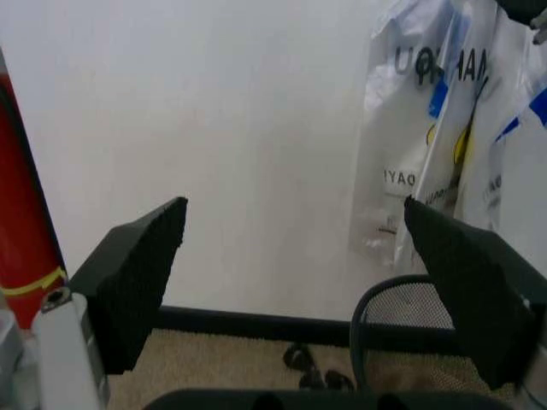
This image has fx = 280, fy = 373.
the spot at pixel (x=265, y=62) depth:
45 cm
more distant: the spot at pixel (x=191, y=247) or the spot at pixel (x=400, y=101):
The spot at pixel (x=191, y=247)
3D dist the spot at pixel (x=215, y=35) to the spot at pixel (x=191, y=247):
31 cm
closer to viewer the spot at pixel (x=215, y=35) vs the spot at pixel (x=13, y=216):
The spot at pixel (x=215, y=35)
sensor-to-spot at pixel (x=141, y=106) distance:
49 cm
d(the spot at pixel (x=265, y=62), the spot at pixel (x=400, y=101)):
22 cm
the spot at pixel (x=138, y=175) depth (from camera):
54 cm
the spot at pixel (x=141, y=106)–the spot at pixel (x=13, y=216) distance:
35 cm
